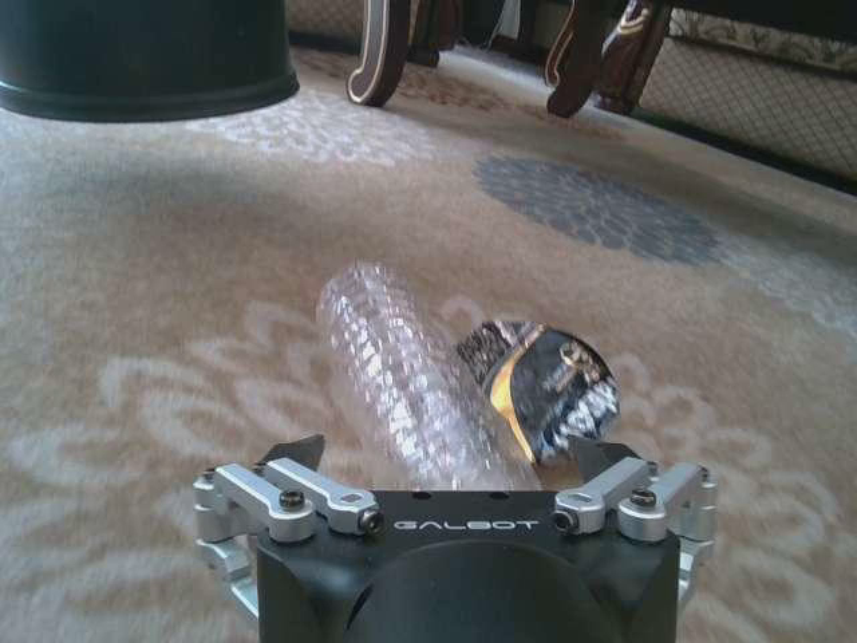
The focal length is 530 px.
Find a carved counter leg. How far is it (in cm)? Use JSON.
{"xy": [382, 46], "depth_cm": 90.8}
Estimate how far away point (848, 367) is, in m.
0.479
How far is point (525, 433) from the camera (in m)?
0.265
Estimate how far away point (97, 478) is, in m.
0.218
